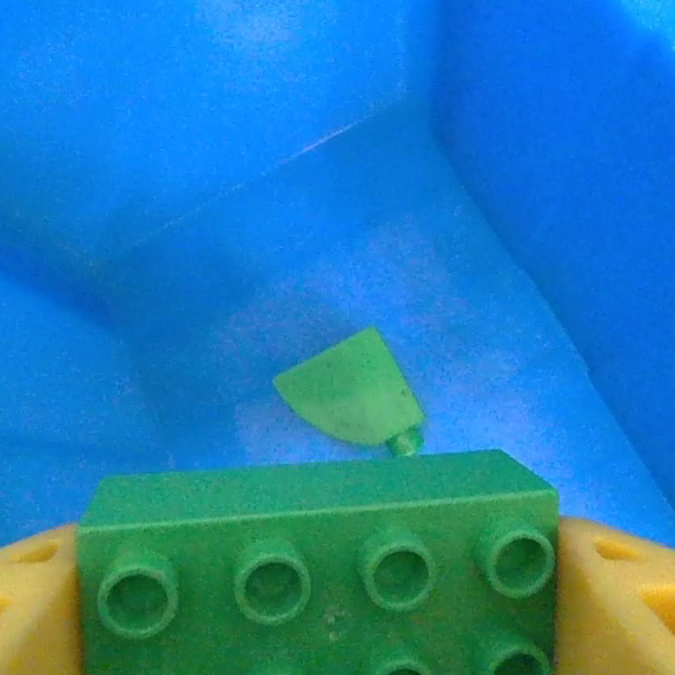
claw tip to the green brick at (320, 533) distance - 1.6 centimeters
